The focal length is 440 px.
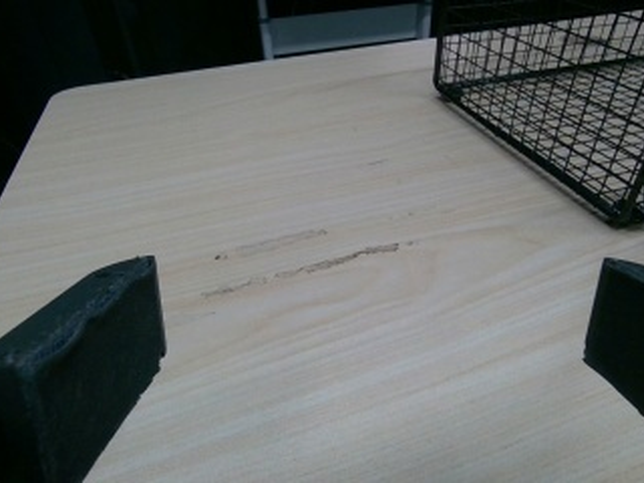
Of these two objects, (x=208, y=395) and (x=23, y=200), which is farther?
(x=23, y=200)

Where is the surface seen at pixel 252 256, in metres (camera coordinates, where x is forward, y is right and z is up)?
(0.223, -0.035, -0.008)

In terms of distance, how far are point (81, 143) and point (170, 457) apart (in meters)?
0.294

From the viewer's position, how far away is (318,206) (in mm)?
256

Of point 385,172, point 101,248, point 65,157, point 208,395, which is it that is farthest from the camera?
point 65,157

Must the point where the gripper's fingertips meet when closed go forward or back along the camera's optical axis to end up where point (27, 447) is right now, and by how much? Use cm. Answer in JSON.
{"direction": "back", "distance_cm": 5.8}

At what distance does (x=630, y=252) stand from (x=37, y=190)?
1.164 ft

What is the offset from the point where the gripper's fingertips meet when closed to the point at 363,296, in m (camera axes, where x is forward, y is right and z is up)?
(0.081, 0.005, -0.017)

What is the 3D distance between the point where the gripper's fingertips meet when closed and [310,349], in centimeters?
7.2

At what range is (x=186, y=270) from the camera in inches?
8.61

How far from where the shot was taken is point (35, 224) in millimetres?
264

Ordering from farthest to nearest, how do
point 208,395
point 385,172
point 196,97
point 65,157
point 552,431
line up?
point 196,97 > point 65,157 > point 385,172 > point 208,395 > point 552,431

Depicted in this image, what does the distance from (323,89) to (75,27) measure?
1222 mm

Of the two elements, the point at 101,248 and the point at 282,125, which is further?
the point at 282,125

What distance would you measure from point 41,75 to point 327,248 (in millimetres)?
1377

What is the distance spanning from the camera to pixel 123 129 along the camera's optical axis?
369 millimetres

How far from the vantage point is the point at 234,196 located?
271mm

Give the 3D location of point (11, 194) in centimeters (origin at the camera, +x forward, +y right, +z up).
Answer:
(29.6, -20.7, 3.2)

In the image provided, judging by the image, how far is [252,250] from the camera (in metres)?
0.227

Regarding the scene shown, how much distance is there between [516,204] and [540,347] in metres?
0.101

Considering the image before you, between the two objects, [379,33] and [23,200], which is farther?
[379,33]

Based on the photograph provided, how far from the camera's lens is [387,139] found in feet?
1.040

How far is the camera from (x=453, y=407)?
0.149 metres

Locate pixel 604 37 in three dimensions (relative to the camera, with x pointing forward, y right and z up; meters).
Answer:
(0.486, 0.324, 0.234)

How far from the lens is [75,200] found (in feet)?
0.930

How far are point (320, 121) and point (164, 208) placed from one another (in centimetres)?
14.8

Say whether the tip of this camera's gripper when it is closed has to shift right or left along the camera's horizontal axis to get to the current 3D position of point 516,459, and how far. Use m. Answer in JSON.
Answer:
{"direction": "right", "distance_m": 0.047}
